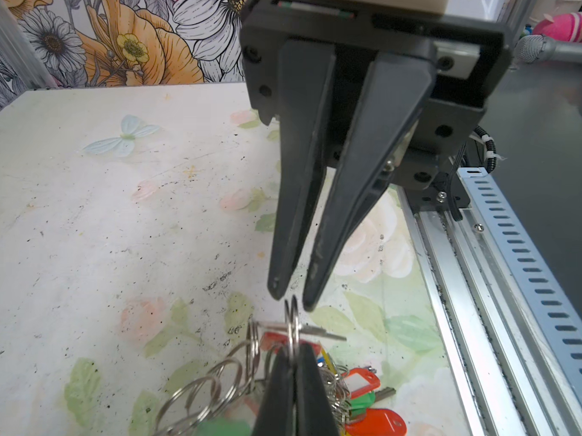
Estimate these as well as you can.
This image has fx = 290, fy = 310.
Operator: Quick one: fingertip distance to the red tag near [381, 425]? Tell me briefly.
Robot: About 0.165 metres straight-line.
